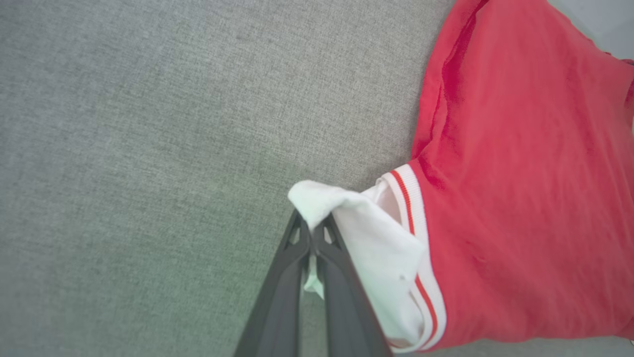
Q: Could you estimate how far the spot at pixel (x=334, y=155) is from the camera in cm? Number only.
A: 14.1
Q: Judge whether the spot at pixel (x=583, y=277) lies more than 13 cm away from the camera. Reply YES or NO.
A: YES.
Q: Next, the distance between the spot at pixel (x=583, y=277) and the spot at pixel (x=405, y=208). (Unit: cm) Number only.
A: 18.5
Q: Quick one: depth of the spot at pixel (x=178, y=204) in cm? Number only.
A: 11.9
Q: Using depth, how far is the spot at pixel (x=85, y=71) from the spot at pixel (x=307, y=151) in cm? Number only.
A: 11.6
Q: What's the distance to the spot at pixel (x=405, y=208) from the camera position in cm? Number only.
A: 13.0
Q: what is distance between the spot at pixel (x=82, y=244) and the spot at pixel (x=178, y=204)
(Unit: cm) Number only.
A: 4.6
